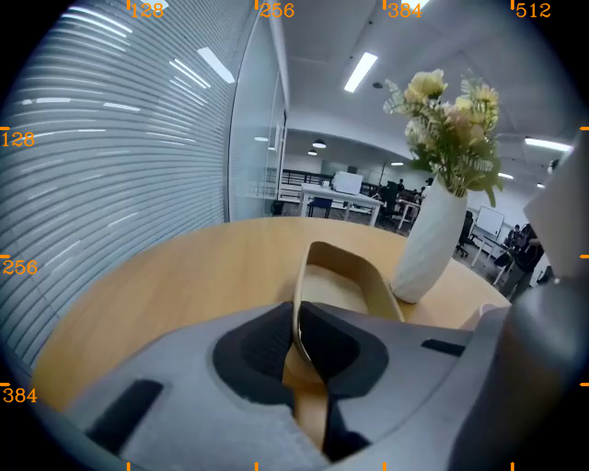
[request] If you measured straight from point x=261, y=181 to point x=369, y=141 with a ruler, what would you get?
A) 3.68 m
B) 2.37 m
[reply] A) 3.68 m
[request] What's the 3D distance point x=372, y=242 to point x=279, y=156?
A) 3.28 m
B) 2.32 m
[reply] A) 3.28 m
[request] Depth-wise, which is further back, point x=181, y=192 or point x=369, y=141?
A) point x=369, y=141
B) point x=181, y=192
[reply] A) point x=369, y=141
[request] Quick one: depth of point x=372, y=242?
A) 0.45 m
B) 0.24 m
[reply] A) 0.45 m
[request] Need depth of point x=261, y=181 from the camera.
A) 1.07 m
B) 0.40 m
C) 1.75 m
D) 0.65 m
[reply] C) 1.75 m
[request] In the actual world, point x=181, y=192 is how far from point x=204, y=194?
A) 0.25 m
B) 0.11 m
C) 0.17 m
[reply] C) 0.17 m
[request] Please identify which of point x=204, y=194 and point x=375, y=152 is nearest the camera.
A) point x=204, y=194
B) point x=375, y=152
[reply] A) point x=204, y=194
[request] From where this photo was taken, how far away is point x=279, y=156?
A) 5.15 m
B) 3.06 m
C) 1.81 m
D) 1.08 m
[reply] B) 3.06 m
